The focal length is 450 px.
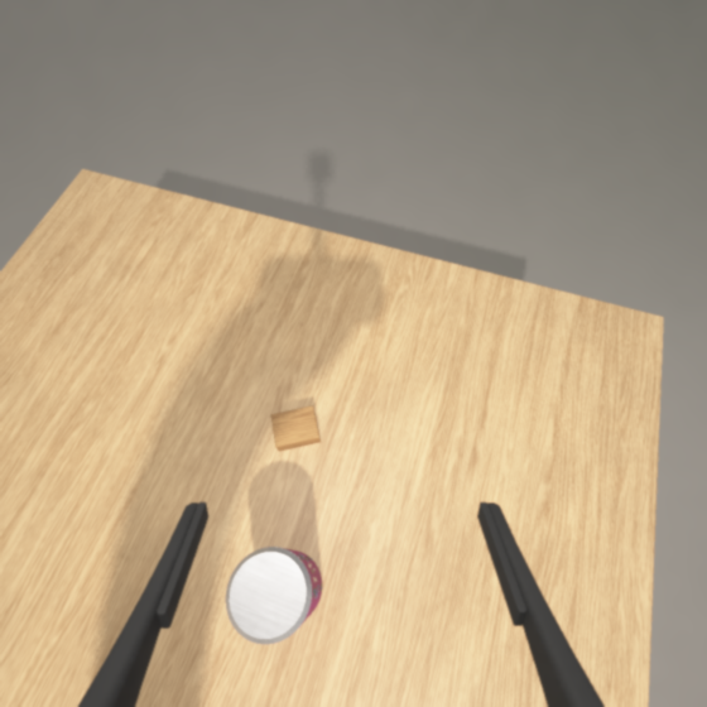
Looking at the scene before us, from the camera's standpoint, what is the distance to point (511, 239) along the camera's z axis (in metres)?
1.389

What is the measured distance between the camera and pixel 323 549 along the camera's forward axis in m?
0.462

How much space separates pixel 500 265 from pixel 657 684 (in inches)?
41.35

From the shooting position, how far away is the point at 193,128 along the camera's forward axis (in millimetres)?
1614

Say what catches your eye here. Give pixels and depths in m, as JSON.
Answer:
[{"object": "can", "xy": [273, 594], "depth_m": 0.338}, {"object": "block", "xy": [296, 428], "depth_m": 0.492}]

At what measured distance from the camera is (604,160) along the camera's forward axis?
1.528 meters

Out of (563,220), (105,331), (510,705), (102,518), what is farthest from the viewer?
(563,220)

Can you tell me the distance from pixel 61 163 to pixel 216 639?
66.90 inches

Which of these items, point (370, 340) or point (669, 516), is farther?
point (669, 516)

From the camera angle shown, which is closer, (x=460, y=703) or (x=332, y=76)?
(x=460, y=703)

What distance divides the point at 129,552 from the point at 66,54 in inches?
84.91

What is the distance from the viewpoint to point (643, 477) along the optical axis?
49.0 cm

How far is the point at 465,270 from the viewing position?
0.608 metres

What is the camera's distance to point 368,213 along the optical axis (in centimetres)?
143.7

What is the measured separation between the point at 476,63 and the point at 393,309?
1655mm

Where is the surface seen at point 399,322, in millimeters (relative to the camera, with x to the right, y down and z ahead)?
(59, -40, 575)

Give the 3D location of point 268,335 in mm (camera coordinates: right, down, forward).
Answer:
(-109, -23, 569)

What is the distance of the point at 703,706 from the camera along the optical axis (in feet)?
2.922
